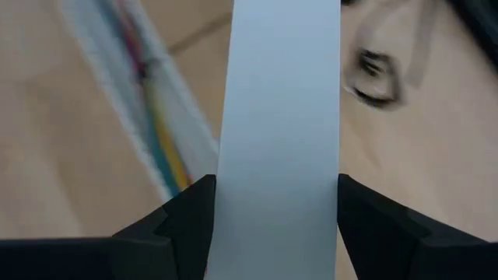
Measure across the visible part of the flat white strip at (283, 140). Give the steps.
Physical size ~ 5.0 cm
Opposite edges: (221, 138), (338, 142)
Size in pixels = sqrt((338 - 221)**2 + (142 - 138)**2) = 117 px
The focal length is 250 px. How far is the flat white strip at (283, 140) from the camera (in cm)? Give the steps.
Depth = focal length * physical size / size in pixels = 250 * 5.0 / 117 = 10.7 cm
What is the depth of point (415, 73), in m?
0.295
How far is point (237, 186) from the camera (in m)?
0.105
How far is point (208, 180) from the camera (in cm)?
9.5
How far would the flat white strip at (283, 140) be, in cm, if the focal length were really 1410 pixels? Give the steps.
Depth = focal length * physical size / size in pixels = 1410 * 5.0 / 117 = 60.3 cm
